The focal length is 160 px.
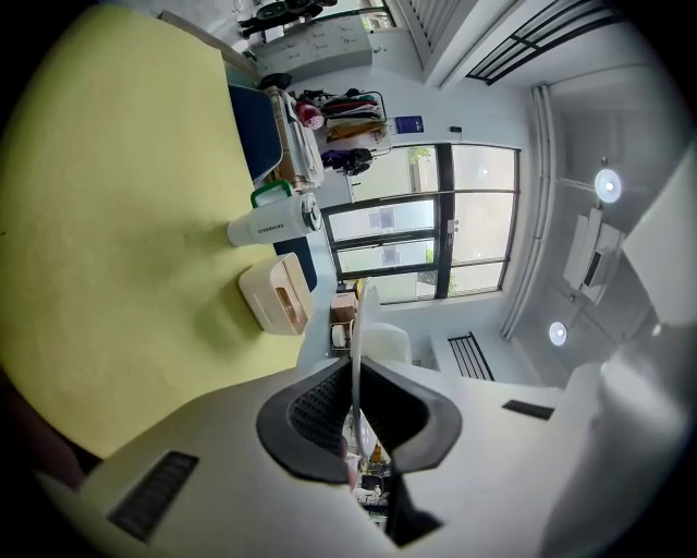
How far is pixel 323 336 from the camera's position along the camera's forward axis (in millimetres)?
2775

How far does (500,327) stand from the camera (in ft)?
13.069

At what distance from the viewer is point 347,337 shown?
3.279 m

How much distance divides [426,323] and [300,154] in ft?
14.628

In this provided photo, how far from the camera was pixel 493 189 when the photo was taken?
2577mm

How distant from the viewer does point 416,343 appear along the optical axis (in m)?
4.514

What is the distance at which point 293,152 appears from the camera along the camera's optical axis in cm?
152.3

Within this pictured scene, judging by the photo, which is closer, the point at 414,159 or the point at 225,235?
the point at 225,235

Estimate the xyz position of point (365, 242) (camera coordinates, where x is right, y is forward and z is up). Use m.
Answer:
(0.317, 3.483, 0.762)

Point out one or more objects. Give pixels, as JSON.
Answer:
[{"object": "plate", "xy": [356, 327]}]

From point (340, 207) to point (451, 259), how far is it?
8.956ft

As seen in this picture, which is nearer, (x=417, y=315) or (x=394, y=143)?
(x=394, y=143)

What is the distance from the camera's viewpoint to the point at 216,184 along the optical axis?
31.4 centimetres

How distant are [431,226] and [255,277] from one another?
358.3 centimetres

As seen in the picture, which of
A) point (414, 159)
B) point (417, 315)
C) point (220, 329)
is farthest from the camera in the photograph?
point (417, 315)

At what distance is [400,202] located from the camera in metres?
2.990

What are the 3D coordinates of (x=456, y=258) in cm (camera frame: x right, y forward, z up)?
(249.2, 348.2, 45.0)

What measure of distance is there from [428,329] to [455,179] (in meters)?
3.708
